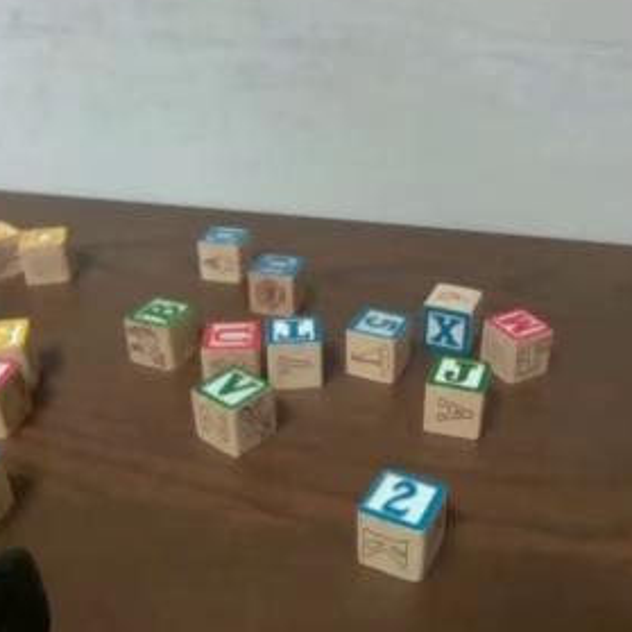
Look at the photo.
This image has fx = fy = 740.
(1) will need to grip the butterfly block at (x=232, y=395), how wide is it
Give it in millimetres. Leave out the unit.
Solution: 43
